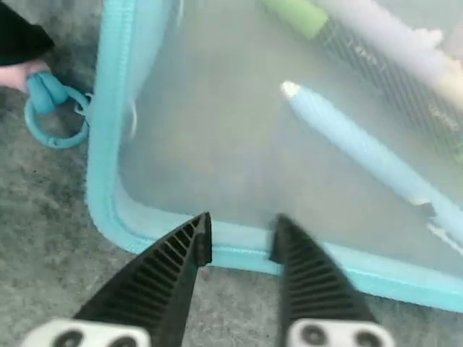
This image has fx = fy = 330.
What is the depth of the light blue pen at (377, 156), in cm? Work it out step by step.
Actual size ≈ 1.3 cm
Endpoints: (367, 170), (386, 146)
Size in the image = √((386 - 367)² + (170 - 146)²) = 31 px
Distance from the camera = focal length · actual size / size in the image = 330 · 1.3 / 31 = 13.8 cm
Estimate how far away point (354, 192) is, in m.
0.14
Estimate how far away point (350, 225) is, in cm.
14.6
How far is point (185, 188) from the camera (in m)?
0.14
